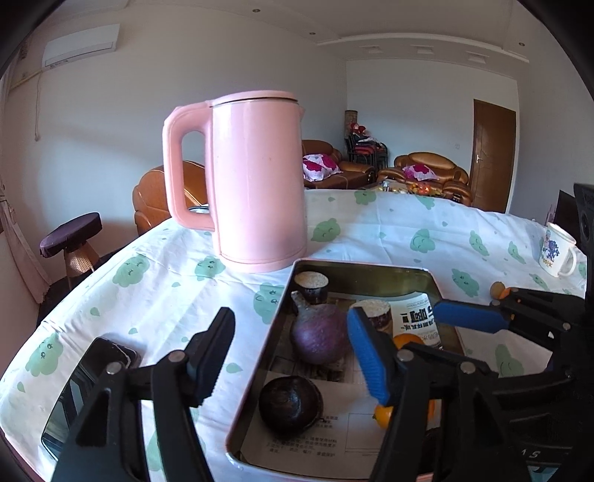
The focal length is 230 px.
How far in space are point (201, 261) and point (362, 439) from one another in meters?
0.296

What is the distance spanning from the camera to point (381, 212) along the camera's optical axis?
0.392 metres

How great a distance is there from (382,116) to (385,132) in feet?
1.101

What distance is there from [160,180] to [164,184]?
1.86 inches

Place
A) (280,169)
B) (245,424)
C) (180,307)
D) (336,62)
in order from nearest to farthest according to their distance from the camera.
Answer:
1. (245,424)
2. (180,307)
3. (280,169)
4. (336,62)

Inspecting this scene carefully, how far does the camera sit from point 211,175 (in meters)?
0.256

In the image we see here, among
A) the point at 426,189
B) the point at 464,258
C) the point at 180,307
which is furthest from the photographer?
the point at 426,189

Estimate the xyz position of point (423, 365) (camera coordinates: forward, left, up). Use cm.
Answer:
(6.8, -5.0, -4.2)

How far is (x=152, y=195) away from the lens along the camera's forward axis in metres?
1.326

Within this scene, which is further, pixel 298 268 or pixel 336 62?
pixel 336 62

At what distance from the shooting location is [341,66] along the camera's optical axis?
3339 millimetres

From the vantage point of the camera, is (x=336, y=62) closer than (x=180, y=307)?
No

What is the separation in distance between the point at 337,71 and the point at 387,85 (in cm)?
102.1

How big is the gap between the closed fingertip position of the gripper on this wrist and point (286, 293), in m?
0.060

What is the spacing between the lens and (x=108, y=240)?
5.467 ft

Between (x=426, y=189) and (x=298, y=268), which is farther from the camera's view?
(x=426, y=189)

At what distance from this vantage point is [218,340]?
3.57 inches

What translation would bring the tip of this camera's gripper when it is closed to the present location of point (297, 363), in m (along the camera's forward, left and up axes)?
(0.043, -0.006, -0.056)

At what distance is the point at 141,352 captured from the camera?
6.81 inches

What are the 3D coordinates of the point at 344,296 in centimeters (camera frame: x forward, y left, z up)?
(24.4, -6.0, -4.8)

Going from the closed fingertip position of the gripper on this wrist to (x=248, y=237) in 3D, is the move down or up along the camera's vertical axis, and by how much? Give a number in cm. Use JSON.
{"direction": "up", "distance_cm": 5.5}

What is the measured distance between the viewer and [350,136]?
12.191ft

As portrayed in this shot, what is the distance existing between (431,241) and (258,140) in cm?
32.8

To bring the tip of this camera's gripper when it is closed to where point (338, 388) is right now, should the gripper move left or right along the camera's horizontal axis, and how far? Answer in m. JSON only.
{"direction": "right", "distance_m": 0.037}

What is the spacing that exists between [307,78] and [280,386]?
4.039 metres

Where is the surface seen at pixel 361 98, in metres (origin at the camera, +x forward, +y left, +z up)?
(3.614, -1.419, 3.127)

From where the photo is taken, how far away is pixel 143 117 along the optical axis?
5.082 feet
